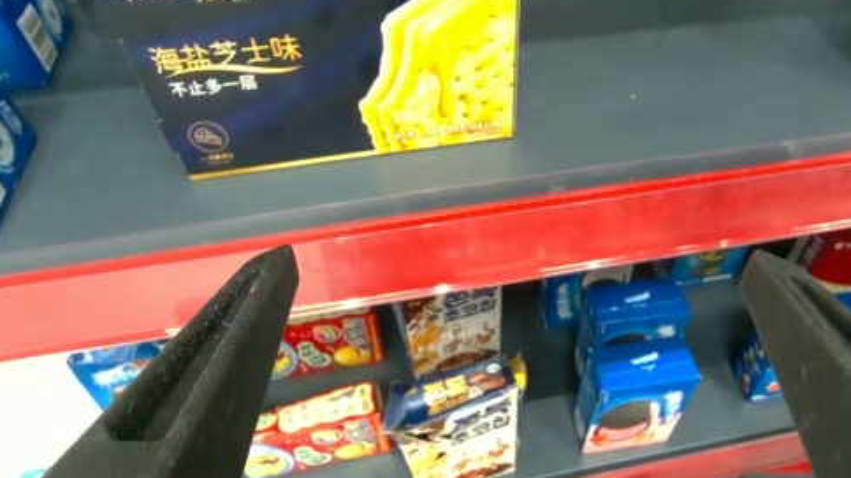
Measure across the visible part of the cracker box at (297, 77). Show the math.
True span ~ 16.0 cm
Edge pixels: (139, 77), (514, 77)
Apparent span = 514 - 139 = 375 px
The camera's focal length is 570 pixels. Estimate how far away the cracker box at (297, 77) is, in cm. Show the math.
Depth = focal length * true span / apparent span = 570 * 16.0 / 375 = 24.3 cm
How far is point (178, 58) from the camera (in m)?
0.232
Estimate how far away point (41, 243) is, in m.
0.252
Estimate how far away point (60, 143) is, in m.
0.292
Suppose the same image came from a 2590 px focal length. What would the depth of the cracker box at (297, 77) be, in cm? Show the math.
Depth = focal length * true span / apparent span = 2590 * 16.0 / 375 = 110.5 cm
